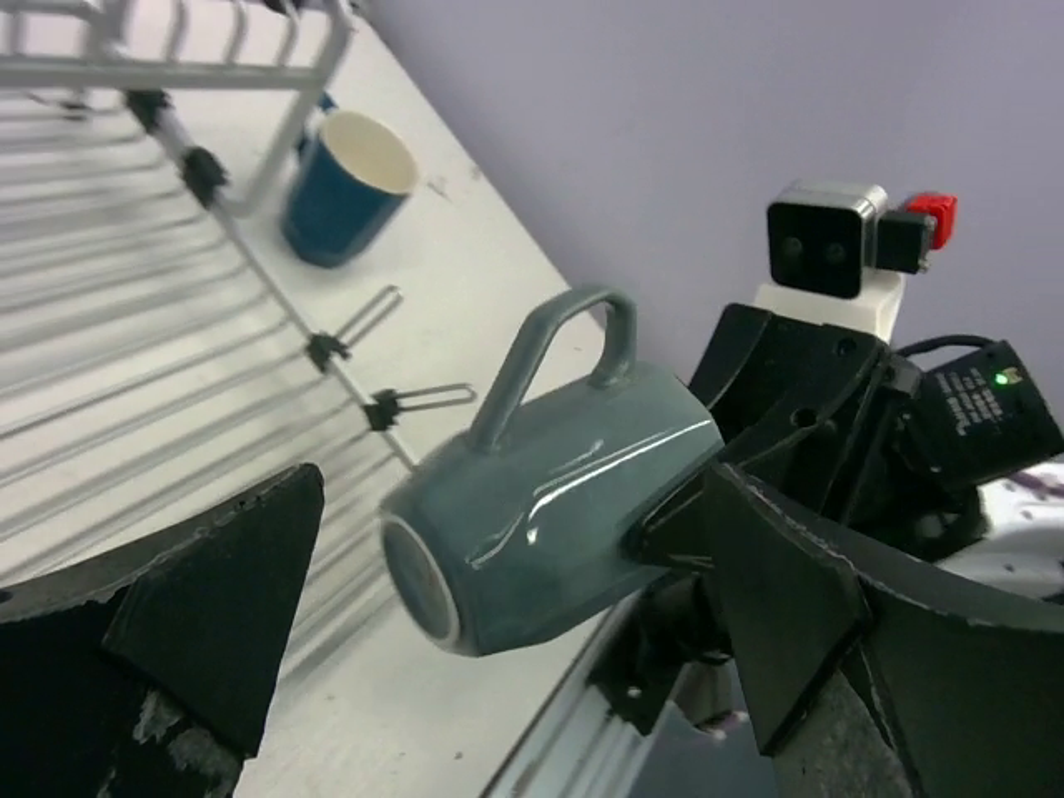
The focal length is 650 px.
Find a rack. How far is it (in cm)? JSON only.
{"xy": [168, 378], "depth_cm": 42.5}
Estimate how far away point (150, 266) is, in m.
0.455
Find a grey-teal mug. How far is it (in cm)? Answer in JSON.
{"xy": [504, 531], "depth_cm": 19.8}
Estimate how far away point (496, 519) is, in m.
0.199
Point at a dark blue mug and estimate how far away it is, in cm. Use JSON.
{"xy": [356, 178], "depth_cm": 46.8}
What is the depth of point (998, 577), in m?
0.442
